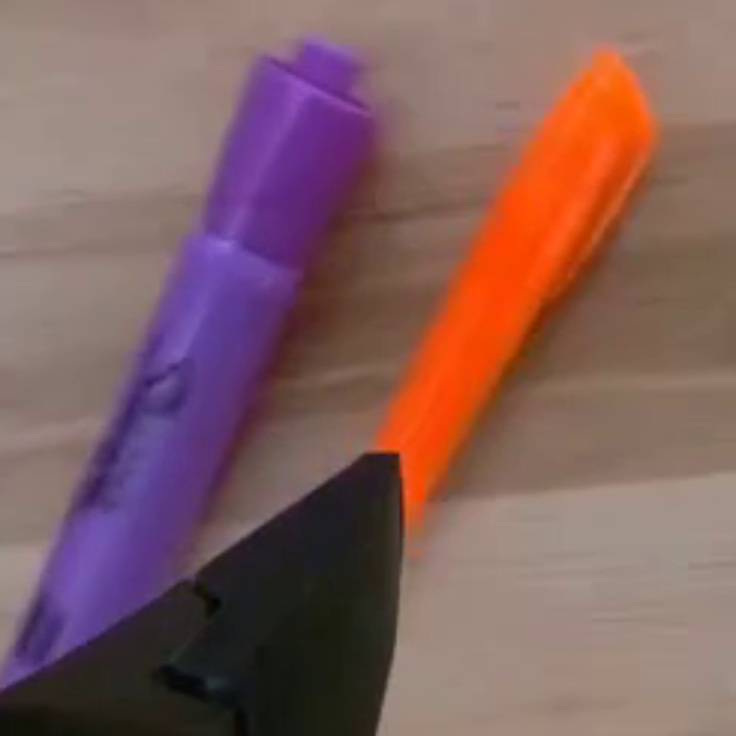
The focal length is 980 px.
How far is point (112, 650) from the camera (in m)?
0.06
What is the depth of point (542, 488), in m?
0.15
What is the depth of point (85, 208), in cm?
14.9
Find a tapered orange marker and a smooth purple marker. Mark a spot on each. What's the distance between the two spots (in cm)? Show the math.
Tapered orange marker: at (512, 274), depth ≈ 13.9 cm
Smooth purple marker: at (181, 368), depth ≈ 14.1 cm
Offset in the image plane ≈ 5.0 cm
Depth offset = 14.1 - 13.9 = 0.2 cm
Total distance = √(offset in the image plane² + depth offset²) = √(5.0² + 0.2²) = 5.0 cm
